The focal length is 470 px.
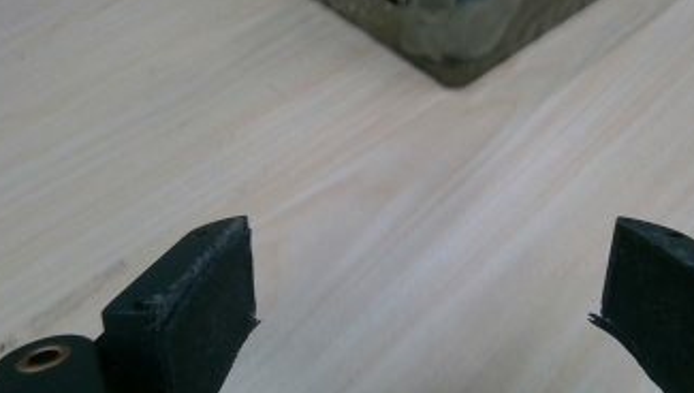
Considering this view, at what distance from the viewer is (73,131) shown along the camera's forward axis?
0.250m

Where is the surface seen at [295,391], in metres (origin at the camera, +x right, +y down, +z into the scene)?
(-0.017, 0.066, 0.156)

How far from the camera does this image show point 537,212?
18.4 centimetres

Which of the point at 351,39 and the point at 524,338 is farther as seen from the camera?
the point at 351,39

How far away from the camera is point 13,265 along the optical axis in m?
0.204

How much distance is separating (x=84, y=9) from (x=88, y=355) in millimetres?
327

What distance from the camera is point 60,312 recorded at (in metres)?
0.187

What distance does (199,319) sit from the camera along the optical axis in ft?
0.252

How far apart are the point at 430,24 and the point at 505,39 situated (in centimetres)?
4.2

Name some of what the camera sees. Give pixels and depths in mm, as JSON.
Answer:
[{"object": "bin", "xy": [470, 20], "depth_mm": 205}]

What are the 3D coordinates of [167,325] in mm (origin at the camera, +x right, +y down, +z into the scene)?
(-25, 18, 67)

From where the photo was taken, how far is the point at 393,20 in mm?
238

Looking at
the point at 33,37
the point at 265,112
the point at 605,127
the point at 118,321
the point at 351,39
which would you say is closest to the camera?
the point at 118,321

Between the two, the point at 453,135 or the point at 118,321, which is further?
the point at 453,135

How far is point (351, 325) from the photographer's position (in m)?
0.167

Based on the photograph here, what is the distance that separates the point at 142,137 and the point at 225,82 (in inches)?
2.05

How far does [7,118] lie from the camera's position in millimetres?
264

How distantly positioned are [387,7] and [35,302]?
20.3cm
